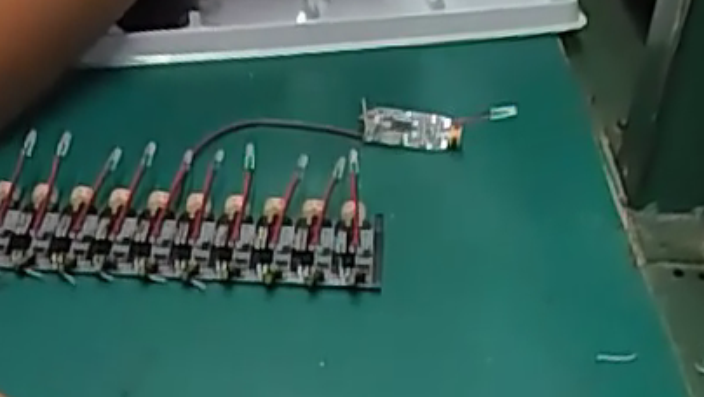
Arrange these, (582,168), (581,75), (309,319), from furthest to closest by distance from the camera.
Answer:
(581,75), (582,168), (309,319)

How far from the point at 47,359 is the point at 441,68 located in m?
0.285

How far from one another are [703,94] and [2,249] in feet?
0.918

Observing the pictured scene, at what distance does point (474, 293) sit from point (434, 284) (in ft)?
0.051

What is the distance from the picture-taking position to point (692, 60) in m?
0.408

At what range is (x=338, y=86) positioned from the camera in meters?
0.559

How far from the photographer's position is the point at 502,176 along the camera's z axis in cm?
45.3

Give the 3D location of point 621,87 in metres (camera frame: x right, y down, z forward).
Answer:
(0.129, -0.053, 0.508)

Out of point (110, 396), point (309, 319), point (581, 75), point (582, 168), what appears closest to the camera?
point (110, 396)

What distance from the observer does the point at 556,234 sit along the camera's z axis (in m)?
0.419

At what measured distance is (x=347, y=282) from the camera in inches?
15.61

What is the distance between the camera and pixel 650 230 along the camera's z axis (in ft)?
1.446

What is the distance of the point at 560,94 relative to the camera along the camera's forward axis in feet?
1.795

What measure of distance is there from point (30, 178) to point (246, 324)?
120 millimetres

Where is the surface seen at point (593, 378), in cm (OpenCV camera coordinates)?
(8.3, 6.2, 36.0)

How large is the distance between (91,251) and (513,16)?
27.3 centimetres

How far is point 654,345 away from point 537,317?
43 millimetres

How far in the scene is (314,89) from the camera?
55.7cm

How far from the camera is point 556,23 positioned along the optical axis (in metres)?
0.566

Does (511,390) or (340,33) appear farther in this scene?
(340,33)

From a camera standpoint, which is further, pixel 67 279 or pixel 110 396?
pixel 67 279

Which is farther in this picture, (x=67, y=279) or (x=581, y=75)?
(x=581, y=75)

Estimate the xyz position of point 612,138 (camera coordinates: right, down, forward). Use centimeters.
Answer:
(12.1, -2.8, 49.1)
